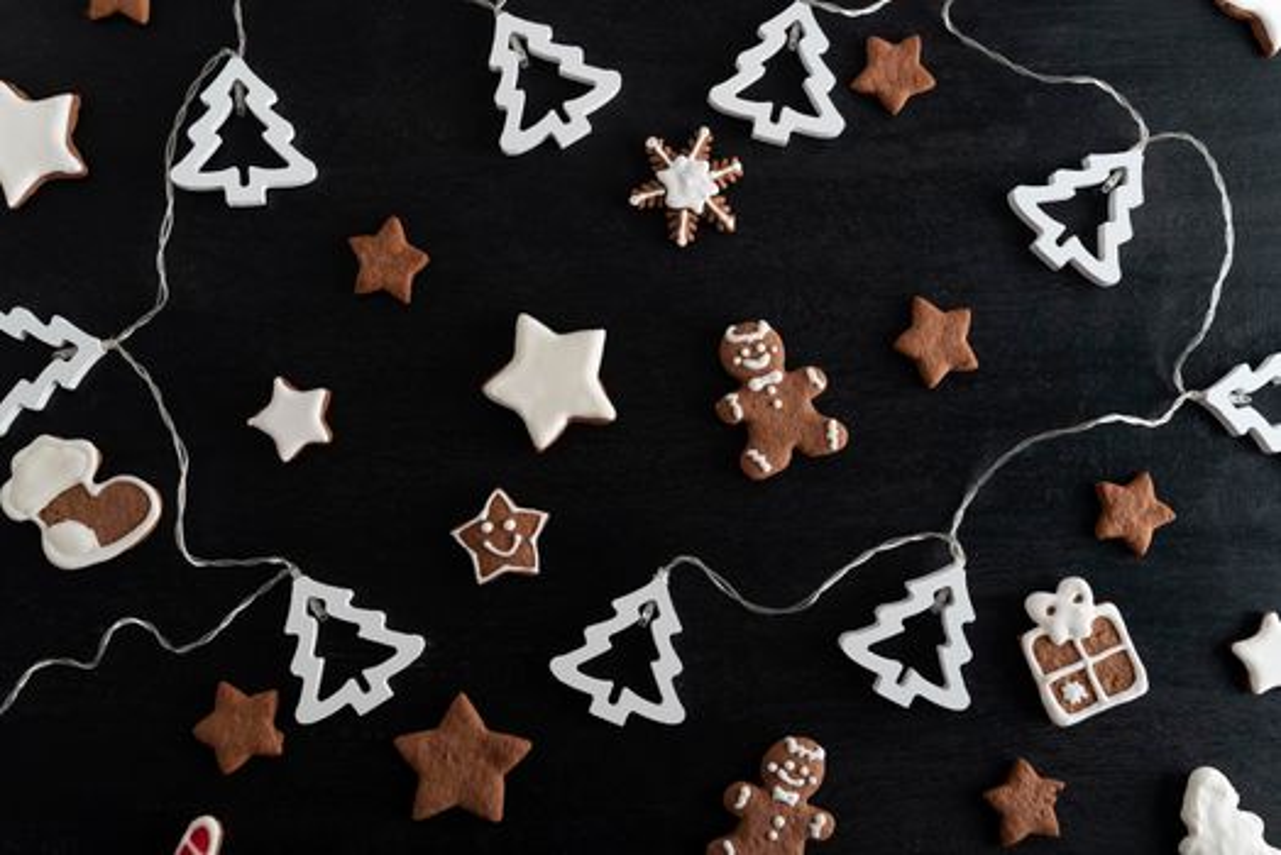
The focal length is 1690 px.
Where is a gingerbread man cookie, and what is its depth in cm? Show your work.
Location: (773, 401)
Edges: (737, 326), (805, 455)
Span in the image = √((805 − 737)² + (455 − 326)²) = 146 px
Actual span ≈ 7.0 cm
Distance = focal length × actual span ÷ span in the image = 1690 × 7.0 ÷ 146 = 81.0 cm
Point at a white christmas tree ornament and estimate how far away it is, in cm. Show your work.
Location: (213, 142)
Edges: (228, 59), (255, 206)
Span in the image = √((255 − 228)² + (206 − 59)²) = 149 px
Actual span ≈ 7.3 cm
Distance = focal length × actual span ÷ span in the image = 1690 × 7.3 ÷ 149 = 82.8 cm
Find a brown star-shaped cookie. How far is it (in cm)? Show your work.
Location: (460, 763)
Edges: (414, 770), (529, 751)
Span in the image = √((529 − 414)² + (770 − 751)²) = 117 px
Actual span ≈ 5.5 cm
Distance = focal length × actual span ÷ span in the image = 1690 × 5.5 ÷ 117 = 79.4 cm
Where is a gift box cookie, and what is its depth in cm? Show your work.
Location: (1081, 653)
Edges: (1059, 582), (1103, 709)
Span in the image = √((1103 − 1059)² + (709 − 582)²) = 134 px
Actual span ≈ 6.4 cm
Distance = focal length × actual span ÷ span in the image = 1690 × 6.4 ÷ 134 = 80.7 cm
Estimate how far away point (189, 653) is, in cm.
80.7
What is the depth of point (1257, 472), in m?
0.823
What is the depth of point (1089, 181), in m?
0.829
